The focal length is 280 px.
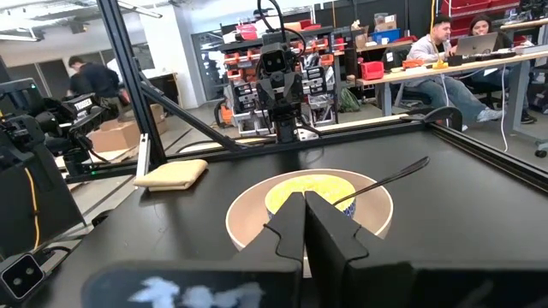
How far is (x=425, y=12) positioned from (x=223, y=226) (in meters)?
4.083

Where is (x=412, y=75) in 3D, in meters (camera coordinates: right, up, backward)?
(0.954, 0.556, -1.922)

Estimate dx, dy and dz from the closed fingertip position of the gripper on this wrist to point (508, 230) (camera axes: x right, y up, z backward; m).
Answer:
(0.274, -0.073, -0.227)

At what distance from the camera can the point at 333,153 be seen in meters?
0.662

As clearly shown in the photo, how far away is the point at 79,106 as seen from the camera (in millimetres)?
801

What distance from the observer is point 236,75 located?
2.354m

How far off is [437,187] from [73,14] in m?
5.593

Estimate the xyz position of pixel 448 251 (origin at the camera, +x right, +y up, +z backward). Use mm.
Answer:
(201, -111, -321)

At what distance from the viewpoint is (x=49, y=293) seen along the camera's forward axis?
35.7cm

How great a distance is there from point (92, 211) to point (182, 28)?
3.512 meters

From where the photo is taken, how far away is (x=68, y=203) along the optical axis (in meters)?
2.032

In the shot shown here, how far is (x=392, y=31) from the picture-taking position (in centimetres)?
349.4

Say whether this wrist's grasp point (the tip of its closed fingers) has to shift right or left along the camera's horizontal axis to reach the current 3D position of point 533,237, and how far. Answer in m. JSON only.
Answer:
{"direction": "right", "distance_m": 0.290}

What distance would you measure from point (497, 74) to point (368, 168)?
8.966 feet

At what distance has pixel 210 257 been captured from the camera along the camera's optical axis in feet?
1.231

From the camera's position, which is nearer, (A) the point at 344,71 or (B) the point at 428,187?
(B) the point at 428,187

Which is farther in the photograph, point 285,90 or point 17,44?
point 17,44

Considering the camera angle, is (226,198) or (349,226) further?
(226,198)

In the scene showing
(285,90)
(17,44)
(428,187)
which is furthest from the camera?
(17,44)

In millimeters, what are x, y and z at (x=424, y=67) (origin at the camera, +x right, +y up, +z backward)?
(1160, 688, -2147)

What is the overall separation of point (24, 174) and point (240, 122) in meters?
1.515

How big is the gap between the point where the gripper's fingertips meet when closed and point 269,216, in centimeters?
25.2

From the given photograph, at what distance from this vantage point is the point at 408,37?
3.443m

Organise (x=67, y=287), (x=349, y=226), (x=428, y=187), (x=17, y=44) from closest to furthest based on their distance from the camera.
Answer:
(x=349, y=226)
(x=67, y=287)
(x=428, y=187)
(x=17, y=44)

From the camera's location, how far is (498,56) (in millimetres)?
2006

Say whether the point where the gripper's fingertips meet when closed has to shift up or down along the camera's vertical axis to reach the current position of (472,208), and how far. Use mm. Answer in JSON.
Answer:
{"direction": "down", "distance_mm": 56}

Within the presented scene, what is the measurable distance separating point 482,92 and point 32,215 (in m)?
3.961
